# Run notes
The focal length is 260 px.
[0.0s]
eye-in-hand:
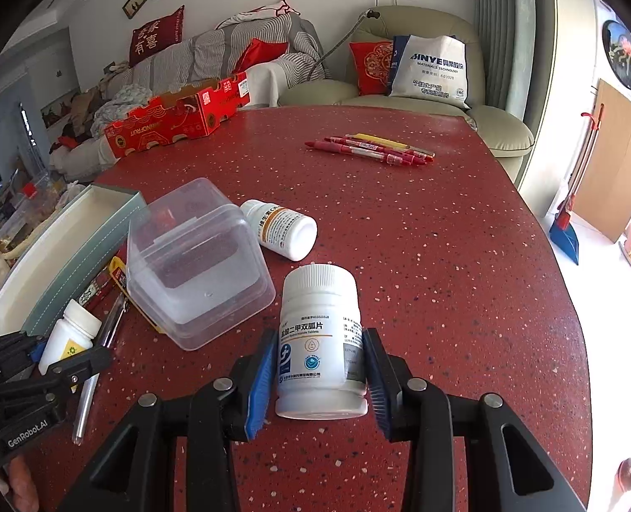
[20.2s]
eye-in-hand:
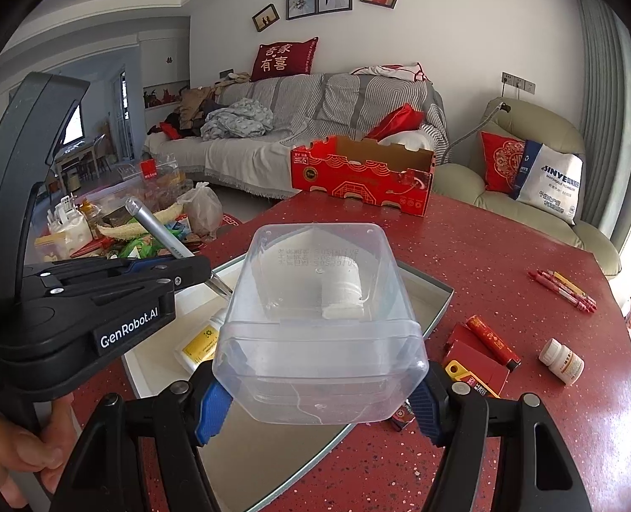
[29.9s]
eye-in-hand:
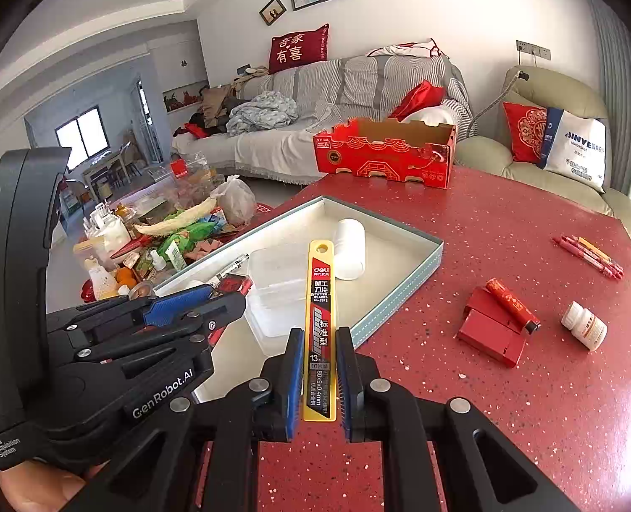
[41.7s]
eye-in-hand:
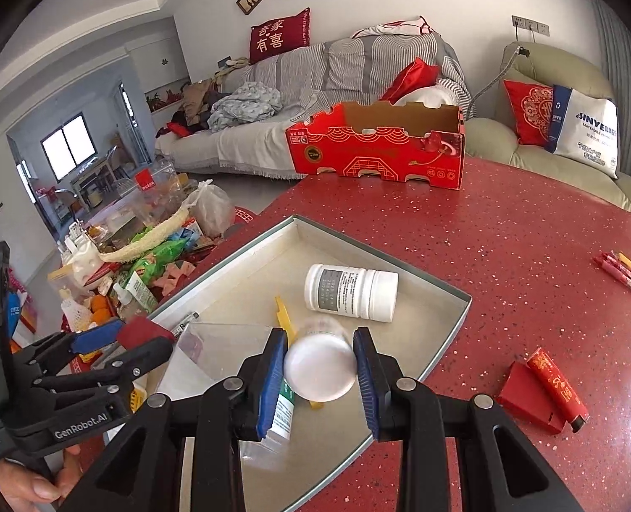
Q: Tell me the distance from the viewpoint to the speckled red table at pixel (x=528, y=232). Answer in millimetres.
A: Approx. 244 millimeters
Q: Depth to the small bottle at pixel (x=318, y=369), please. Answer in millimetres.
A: Approx. 92 millimeters
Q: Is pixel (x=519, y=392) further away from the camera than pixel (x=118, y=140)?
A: No
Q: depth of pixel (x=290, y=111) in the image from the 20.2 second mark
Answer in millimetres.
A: Approx. 1802 millimeters
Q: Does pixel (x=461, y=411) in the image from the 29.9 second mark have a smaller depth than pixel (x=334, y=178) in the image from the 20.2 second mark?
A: Yes
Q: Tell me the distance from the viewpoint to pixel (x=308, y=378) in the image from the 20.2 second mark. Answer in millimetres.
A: Approx. 73 millimeters
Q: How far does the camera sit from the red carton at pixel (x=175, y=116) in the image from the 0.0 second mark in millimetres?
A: Approx. 390 millimeters
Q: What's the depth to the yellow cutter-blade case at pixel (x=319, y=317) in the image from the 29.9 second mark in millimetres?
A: Approx. 123 millimeters
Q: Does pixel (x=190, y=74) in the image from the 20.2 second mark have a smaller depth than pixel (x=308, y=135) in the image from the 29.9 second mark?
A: No
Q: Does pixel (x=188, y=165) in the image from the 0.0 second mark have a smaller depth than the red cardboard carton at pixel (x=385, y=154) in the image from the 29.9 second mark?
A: Yes
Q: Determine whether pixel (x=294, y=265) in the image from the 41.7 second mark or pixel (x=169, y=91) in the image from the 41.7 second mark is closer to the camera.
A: Pixel (x=294, y=265) in the image from the 41.7 second mark
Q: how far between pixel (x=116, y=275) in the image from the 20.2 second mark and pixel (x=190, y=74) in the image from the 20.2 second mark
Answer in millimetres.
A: Approx. 3835 millimeters
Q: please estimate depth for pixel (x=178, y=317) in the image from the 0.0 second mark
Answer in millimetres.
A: Approx. 123 millimeters
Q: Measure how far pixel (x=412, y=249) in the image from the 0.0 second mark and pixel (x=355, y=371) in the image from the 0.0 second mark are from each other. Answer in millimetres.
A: Approx. 123 millimeters
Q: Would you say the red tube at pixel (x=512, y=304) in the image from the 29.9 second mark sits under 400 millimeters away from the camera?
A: Yes
